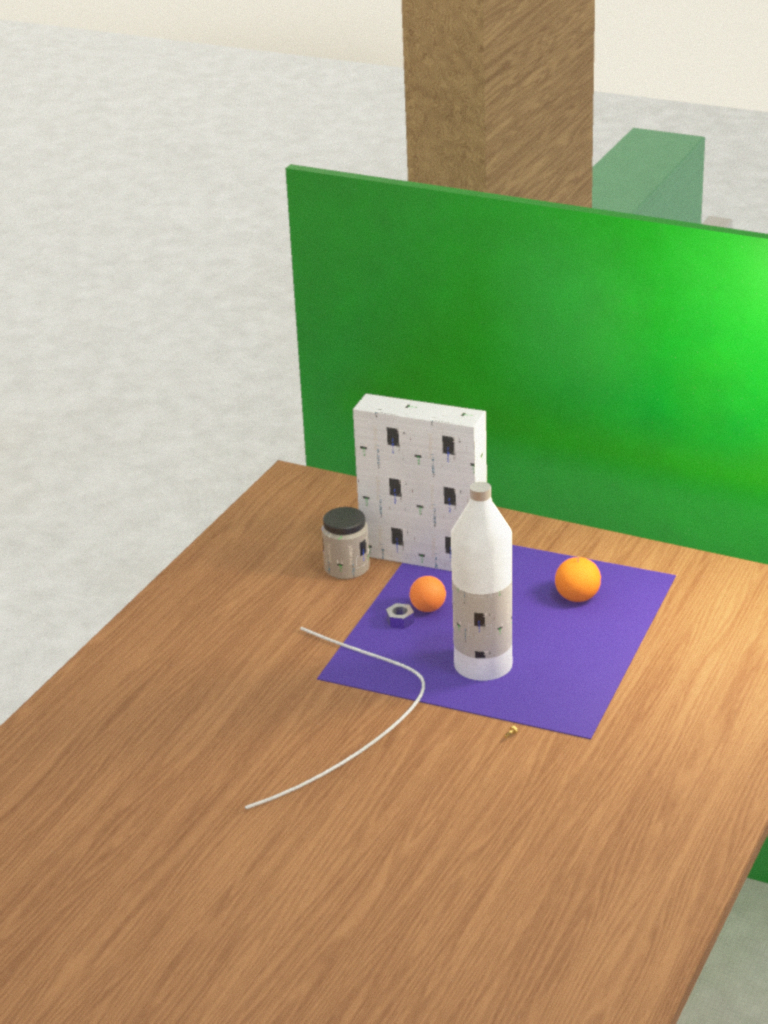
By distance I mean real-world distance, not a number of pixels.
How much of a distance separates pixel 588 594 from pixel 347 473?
712 millimetres

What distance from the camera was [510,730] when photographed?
2.822 meters

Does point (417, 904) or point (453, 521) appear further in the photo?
point (453, 521)

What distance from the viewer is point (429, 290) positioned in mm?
3358

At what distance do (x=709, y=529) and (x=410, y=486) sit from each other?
55.4cm

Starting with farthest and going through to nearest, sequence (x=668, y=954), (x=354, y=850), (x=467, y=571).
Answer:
1. (x=467, y=571)
2. (x=354, y=850)
3. (x=668, y=954)

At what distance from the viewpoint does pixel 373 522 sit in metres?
3.204

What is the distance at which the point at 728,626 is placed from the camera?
3.036m

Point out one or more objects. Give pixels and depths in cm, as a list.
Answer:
- jar [345,543]: 315.0 cm
- ball [427,594]: 306.2 cm

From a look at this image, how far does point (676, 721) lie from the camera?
9.309ft

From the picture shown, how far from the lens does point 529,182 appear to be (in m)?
4.261

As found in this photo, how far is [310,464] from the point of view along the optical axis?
3.668 m

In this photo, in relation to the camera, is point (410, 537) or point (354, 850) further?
point (410, 537)

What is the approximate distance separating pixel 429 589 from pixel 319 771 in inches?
16.30

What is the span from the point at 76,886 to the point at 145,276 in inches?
148.57

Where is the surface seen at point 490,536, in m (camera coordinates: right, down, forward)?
(0.153, 0.035, 2.817)

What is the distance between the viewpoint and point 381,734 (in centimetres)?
282.8

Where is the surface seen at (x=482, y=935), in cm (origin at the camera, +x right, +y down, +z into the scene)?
(12.4, 53.5, 247.8)
